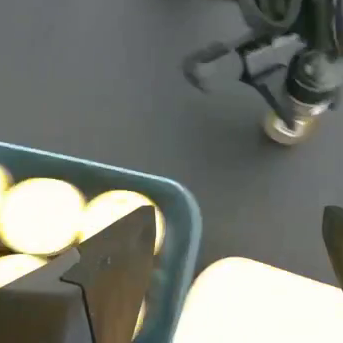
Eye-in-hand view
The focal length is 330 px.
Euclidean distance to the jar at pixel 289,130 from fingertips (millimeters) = 245
